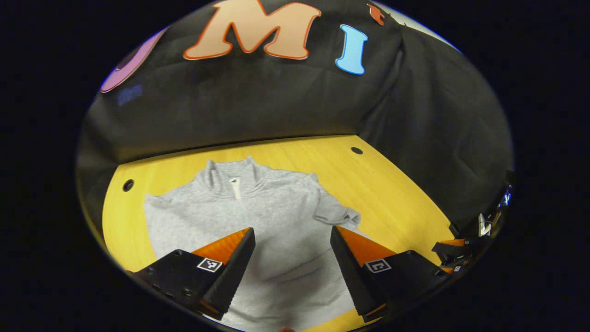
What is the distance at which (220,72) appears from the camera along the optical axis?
0.785 feet

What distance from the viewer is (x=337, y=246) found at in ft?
0.384

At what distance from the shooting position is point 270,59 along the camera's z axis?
265mm

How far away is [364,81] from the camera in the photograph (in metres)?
0.416

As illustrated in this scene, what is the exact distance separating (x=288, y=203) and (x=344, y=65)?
1.615 ft

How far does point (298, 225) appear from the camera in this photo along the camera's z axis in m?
0.252

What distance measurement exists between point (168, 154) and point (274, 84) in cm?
38.5

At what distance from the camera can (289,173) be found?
0.354 meters

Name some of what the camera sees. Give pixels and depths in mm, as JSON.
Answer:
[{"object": "yellow wooden table", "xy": [392, 202], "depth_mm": 345}, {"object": "grey zip-neck sweatshirt", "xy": [258, 216], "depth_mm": 257}]

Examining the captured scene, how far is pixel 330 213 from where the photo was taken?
260 millimetres

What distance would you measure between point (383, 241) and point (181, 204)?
43.8 cm

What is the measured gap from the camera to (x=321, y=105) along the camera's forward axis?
0.431 meters

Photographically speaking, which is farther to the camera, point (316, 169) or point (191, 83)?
point (316, 169)

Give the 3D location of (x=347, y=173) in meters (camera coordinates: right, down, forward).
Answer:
(0.155, 0.012, 0.416)

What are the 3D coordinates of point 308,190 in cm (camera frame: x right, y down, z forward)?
(2.9, 5.1, 30.9)

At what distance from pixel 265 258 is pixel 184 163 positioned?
33.3 cm

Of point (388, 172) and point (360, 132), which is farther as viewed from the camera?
point (360, 132)

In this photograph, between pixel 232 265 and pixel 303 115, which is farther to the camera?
pixel 303 115
